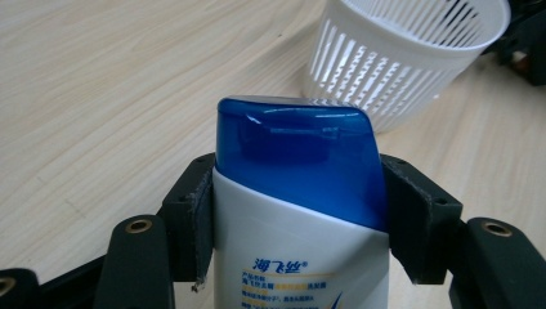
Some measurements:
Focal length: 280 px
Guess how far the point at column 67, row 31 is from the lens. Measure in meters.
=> That's 0.26 m.
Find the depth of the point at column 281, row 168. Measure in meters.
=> Around 0.08 m.
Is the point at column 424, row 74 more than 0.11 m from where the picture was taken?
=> Yep
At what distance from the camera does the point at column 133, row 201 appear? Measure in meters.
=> Roughly 0.19 m.
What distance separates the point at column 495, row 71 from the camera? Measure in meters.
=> Around 0.35 m.
